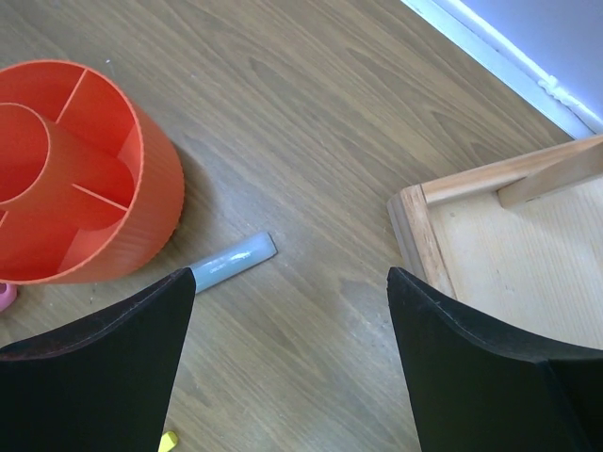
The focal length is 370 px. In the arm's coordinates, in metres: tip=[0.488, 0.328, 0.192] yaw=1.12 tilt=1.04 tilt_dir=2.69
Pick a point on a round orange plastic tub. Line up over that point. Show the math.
Round orange plastic tub: at (92, 179)
Where the gripper would land: (297, 284)
Offset right in the picture ≈ -0.133 m
Offset up in the picture ≈ 0.069 m
Picture right, in the arm's axes = (cos(yaw), sin(yaw)) = (cos(1.12), sin(1.12)) = (0.436, 0.900)
Picture up, in the arm's axes = (-sin(yaw), cos(yaw)) = (-0.900, 0.436)
Move = offset right · picture right + offset up · picture up = -0.133 · (0.436, 0.900) + 0.069 · (-0.900, 0.436) = (-0.120, -0.090) m
Target = tip + move = (0.488, 0.328) + (-0.120, -0.090) = (0.368, 0.238) m
Length of the move = √((-0.120)² + (-0.090)²) = 0.150 m
Already lined up (within 0.02 m)? 0.150 ≥ 0.02, so no
